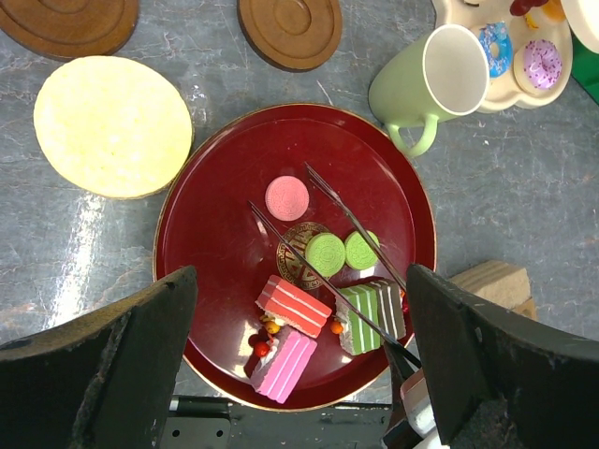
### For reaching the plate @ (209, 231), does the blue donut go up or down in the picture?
Down

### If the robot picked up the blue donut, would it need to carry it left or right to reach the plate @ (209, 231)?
Left

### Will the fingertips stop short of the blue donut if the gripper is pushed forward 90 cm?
Nope

